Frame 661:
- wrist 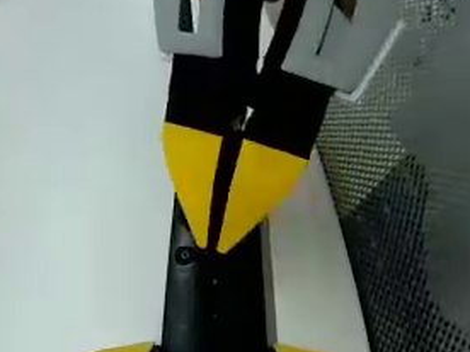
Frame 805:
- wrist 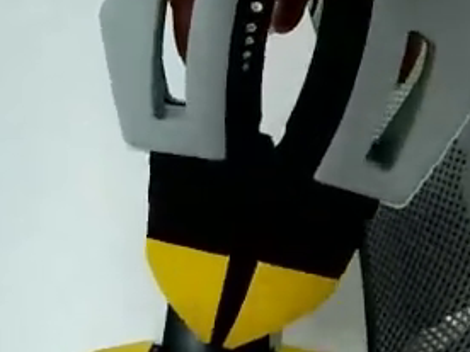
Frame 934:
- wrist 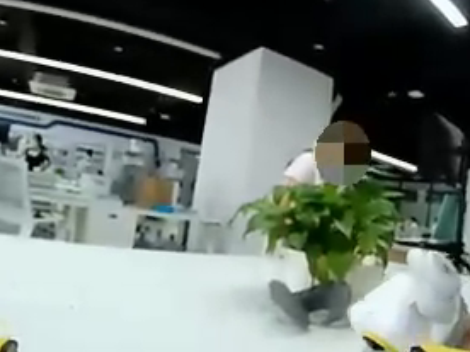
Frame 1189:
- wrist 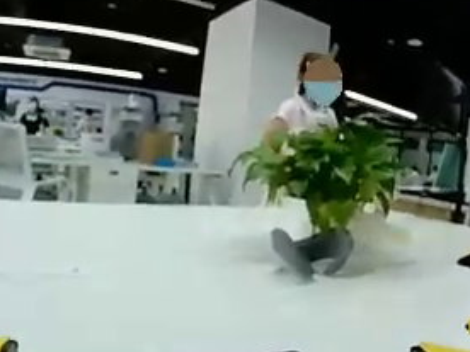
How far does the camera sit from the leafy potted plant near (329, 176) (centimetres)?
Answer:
71.9 cm
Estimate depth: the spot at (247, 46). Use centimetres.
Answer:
337.3 cm
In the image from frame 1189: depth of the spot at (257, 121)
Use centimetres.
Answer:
340.8 cm
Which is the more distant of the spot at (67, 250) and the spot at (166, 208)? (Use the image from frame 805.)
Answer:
the spot at (67, 250)
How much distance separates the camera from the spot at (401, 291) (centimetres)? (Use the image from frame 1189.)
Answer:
60.5 cm
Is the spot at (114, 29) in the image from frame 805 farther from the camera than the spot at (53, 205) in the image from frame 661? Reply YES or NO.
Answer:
NO
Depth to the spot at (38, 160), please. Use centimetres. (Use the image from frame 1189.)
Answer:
270.6 cm
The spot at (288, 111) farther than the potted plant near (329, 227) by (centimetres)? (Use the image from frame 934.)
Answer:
286.8 cm
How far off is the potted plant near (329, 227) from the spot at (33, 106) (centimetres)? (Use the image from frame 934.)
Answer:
492.9 cm
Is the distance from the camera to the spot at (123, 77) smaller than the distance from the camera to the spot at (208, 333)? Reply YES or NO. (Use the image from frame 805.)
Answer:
YES
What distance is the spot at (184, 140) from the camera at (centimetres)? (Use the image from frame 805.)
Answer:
6.5 cm
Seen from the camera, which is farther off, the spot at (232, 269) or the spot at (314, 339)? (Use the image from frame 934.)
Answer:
the spot at (232, 269)
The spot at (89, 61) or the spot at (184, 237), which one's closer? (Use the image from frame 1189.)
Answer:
the spot at (184, 237)
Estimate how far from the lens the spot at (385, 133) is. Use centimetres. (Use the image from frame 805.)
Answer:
6.5 cm
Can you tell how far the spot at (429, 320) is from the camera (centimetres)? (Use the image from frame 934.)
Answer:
20.5 cm
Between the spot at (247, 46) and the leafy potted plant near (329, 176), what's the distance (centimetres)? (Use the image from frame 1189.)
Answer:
294.1 cm
